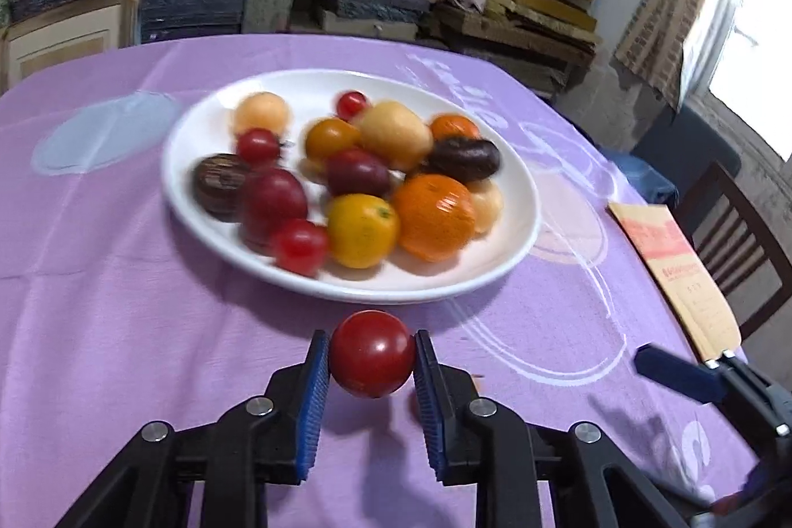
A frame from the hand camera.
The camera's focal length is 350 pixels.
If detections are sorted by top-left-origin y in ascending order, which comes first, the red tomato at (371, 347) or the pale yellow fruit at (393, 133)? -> the pale yellow fruit
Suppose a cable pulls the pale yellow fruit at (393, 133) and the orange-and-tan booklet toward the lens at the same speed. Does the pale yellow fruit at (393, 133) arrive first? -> yes
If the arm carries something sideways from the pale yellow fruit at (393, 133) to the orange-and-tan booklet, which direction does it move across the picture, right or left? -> right
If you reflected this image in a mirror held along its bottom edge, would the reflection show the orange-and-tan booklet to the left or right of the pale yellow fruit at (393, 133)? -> right
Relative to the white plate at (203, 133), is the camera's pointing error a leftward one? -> no
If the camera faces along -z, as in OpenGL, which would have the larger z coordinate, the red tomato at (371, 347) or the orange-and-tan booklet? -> the red tomato
